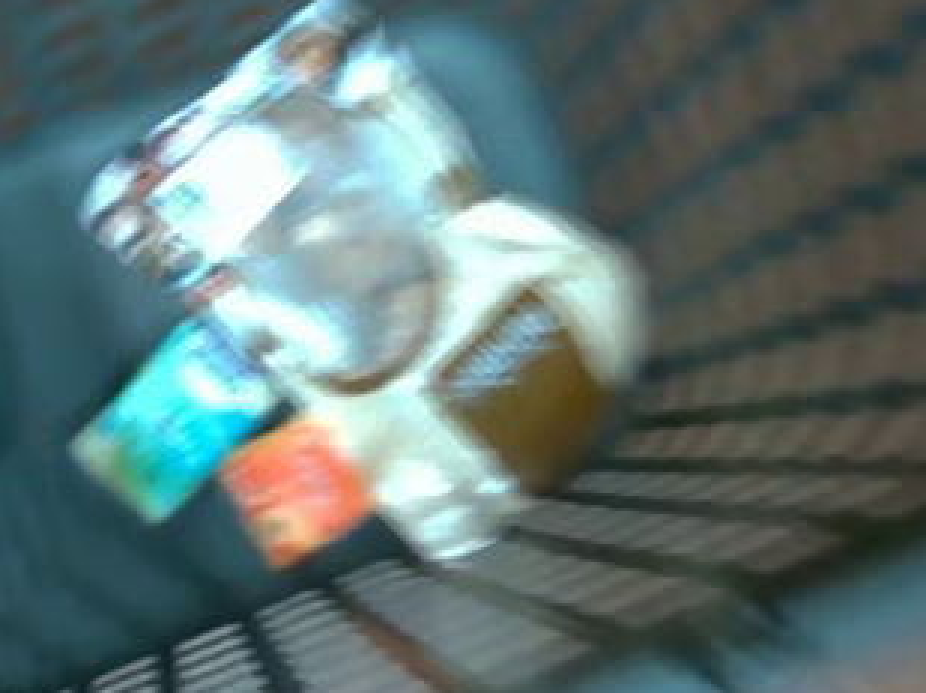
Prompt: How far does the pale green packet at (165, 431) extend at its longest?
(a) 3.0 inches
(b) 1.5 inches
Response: (a)

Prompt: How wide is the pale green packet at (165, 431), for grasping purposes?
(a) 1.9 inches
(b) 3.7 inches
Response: (a)

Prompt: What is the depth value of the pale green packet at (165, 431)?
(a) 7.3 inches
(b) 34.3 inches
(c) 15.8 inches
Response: (c)

